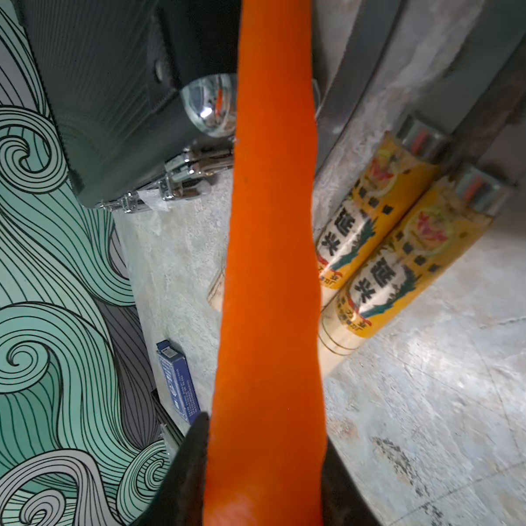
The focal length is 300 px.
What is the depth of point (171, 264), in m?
0.34
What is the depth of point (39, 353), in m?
0.52
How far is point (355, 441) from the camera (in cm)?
17.8
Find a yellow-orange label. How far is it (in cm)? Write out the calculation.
Location: (395, 179)
Opposite edges: (343, 200), (390, 231)
Size in the image = sqrt((390 - 343)**2 + (231 - 200)**2) = 56 px
Physical size ~ 2.0 cm
Distance = focal length * physical size / size in the image = 300 * 2.0 / 56 = 10.7 cm
